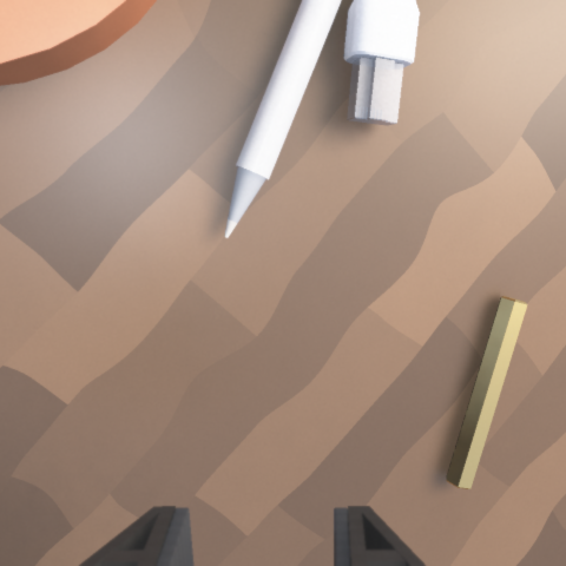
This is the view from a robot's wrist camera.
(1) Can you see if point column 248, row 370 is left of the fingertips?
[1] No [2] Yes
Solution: [2]
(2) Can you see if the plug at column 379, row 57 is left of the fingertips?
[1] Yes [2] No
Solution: [2]
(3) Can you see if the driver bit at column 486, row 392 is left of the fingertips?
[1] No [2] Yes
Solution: [1]
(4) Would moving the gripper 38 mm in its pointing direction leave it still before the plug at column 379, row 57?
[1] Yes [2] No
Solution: [1]
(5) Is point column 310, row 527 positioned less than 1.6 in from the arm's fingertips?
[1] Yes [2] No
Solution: [2]
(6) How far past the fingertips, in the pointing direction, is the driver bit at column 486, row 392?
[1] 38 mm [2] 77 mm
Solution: [2]
